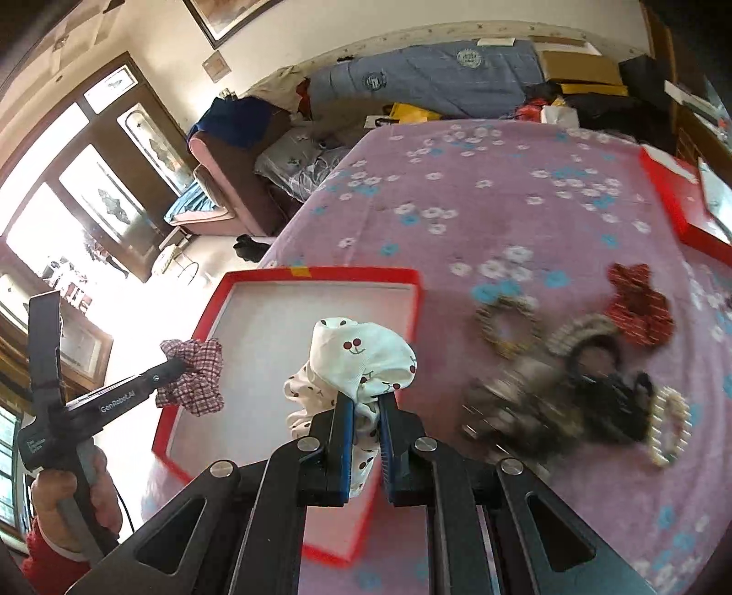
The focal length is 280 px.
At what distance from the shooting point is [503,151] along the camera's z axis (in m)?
0.365

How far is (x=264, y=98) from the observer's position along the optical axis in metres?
1.305

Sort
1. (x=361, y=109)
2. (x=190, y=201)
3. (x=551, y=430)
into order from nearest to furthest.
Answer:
1. (x=551, y=430)
2. (x=361, y=109)
3. (x=190, y=201)

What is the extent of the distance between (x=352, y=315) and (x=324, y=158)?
55.11 inches

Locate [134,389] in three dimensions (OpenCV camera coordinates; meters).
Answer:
(-0.155, 0.051, 0.141)

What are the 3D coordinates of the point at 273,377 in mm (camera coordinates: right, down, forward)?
(-90, 63, 271)

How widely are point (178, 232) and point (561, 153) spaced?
3.210 meters

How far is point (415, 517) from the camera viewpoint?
17.0 cm

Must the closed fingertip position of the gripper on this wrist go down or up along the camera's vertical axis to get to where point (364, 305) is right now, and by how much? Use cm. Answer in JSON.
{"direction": "up", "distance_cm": 4.6}

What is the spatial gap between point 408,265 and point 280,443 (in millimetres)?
225

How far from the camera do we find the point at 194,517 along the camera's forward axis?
0.147 feet

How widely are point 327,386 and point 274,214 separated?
76.60 inches

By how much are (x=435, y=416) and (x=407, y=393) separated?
3.1cm

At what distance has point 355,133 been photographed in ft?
4.378

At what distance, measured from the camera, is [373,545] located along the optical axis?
0.544 feet

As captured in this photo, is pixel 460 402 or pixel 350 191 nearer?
pixel 460 402

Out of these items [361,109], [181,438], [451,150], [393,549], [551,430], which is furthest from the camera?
[361,109]

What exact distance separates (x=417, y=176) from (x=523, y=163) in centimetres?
17.5

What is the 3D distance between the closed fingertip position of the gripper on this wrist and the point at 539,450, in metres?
0.123

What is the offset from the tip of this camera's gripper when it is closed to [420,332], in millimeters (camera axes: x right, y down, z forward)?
(53, -21, 126)

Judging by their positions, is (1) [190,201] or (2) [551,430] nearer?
(2) [551,430]

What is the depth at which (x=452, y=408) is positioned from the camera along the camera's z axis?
20.9cm

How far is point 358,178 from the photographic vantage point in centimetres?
43.8

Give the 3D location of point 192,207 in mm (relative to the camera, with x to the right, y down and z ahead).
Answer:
(-1472, -941, 1995)

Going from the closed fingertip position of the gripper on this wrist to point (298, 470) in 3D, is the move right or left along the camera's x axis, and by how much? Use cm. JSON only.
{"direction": "left", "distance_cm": 1.8}

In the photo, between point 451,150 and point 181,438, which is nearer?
point 181,438

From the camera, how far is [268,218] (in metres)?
1.796
